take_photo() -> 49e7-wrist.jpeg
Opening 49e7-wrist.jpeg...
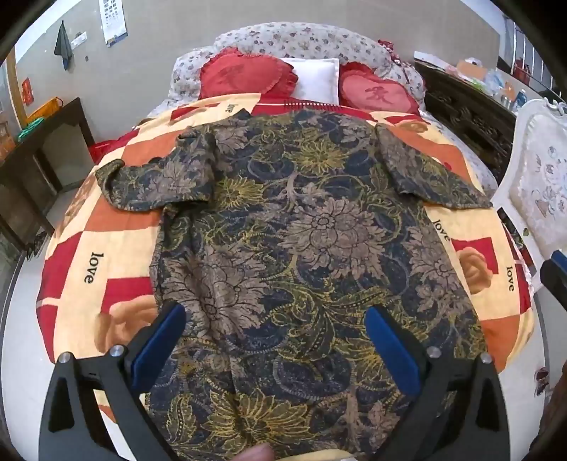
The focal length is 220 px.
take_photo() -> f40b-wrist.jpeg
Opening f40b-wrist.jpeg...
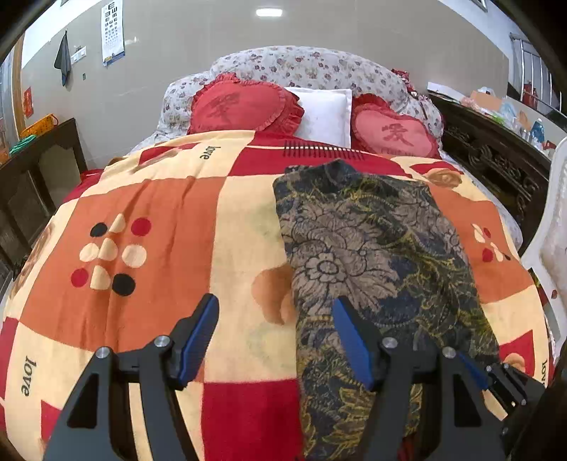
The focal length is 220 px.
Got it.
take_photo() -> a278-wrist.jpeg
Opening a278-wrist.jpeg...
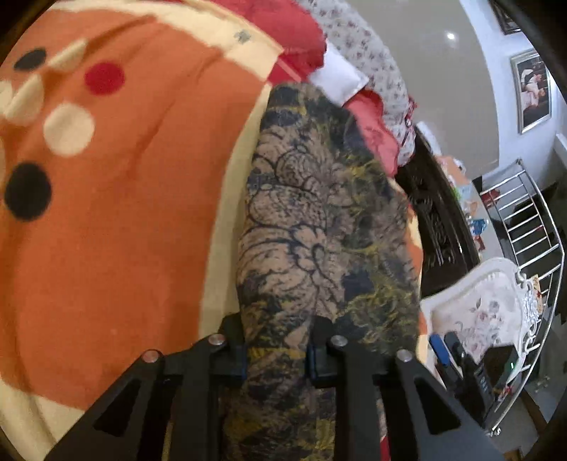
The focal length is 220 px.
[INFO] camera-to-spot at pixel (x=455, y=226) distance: 81.7 cm
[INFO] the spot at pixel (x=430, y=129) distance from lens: 107.3 cm
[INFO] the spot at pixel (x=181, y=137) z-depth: 10.3 cm
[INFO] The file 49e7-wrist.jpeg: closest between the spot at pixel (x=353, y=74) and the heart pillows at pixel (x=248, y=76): the heart pillows at pixel (x=248, y=76)
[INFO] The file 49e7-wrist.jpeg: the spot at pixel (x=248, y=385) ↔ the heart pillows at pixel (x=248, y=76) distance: 90.0 cm
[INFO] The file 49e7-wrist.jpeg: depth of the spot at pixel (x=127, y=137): 44.3 cm
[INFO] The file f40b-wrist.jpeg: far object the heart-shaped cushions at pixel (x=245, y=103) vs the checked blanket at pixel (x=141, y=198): the heart-shaped cushions
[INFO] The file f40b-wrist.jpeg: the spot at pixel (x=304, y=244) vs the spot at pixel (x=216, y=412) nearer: the spot at pixel (x=216, y=412)
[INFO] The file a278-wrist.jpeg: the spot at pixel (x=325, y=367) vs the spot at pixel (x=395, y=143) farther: the spot at pixel (x=395, y=143)
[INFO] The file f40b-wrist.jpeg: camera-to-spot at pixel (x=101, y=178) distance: 34.6 cm
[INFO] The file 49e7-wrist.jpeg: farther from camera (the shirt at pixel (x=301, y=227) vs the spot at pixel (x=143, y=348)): the shirt at pixel (x=301, y=227)
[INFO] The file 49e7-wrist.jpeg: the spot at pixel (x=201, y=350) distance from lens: 18.9 cm
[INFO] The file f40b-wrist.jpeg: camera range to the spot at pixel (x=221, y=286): 21.1 cm
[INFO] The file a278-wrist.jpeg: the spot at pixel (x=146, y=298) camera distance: 8.4 cm
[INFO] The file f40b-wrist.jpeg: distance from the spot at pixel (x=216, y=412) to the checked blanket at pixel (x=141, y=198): 29.1 cm
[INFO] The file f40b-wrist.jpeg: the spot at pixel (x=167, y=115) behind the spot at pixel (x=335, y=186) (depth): 50.1 cm
